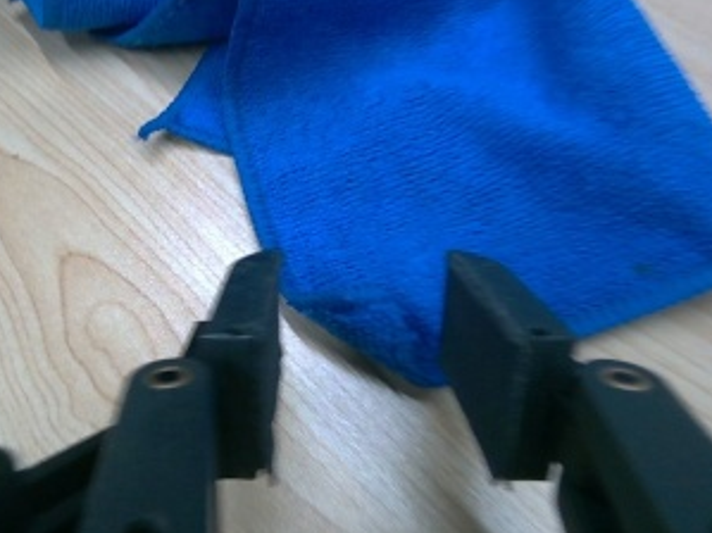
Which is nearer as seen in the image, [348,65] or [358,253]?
[358,253]

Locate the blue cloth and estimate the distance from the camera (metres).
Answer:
[482, 141], 0.152 metres

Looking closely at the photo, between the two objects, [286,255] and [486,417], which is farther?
[286,255]

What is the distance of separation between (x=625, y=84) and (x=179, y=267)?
0.435ft

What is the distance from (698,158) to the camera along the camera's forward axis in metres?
0.13

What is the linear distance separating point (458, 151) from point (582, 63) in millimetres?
45

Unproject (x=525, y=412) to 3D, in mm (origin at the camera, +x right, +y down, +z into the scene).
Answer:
(23, 20, 73)

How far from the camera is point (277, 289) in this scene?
0.280 ft

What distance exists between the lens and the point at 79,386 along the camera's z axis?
0.12m

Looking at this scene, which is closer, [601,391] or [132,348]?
[601,391]

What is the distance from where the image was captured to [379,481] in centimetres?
10.7

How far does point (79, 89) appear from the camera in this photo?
0.17 metres

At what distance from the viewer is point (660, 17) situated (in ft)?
0.66

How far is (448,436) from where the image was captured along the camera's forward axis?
4.45 inches

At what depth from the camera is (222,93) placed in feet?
0.54

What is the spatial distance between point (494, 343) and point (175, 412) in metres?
0.04

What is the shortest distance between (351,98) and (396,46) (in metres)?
0.03

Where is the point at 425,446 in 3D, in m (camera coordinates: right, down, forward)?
(0.014, 0.038, 0.112)
